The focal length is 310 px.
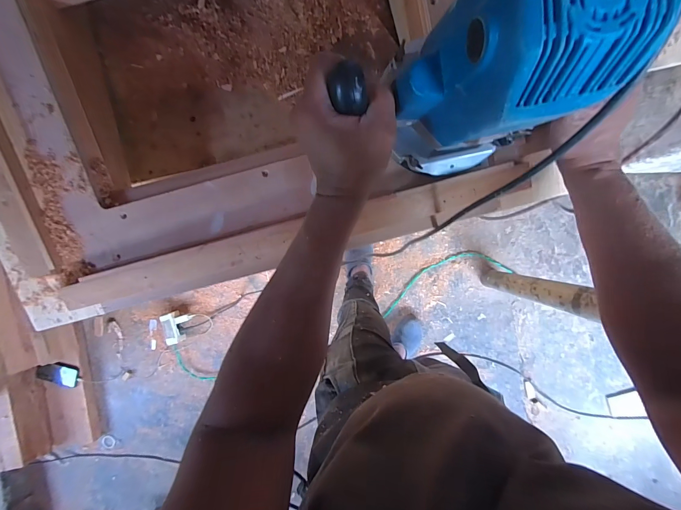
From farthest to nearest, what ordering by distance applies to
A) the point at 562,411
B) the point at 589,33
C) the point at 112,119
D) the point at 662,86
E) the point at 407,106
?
the point at 562,411, the point at 662,86, the point at 112,119, the point at 407,106, the point at 589,33

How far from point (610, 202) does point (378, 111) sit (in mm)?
249

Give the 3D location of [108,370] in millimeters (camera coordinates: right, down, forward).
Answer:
(-1019, 507, 1371)

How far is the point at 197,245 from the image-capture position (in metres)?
0.404

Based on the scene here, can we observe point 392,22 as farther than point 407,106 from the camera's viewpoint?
Yes

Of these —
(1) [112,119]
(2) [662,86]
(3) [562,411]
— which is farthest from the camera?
(3) [562,411]

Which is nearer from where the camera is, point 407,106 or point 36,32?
point 407,106

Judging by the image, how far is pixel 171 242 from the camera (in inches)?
16.31

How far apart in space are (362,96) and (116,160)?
0.364 metres

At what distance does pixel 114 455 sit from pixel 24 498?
0.398m

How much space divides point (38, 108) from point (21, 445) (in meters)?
1.591

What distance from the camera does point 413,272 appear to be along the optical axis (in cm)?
128.2

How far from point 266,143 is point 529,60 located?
37.3 cm

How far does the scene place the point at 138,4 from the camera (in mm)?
453

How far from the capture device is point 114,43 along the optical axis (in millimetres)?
456

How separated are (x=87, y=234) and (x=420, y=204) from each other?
16.73 inches

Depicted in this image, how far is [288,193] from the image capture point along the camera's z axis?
0.395 meters

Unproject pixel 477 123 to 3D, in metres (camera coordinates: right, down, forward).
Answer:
(0.097, -0.094, 0.222)

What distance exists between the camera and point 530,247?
4.088 ft

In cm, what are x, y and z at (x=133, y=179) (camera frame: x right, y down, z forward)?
(-30.7, -11.3, 46.4)

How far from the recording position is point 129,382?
1.377 meters

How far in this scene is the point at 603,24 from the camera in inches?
6.02
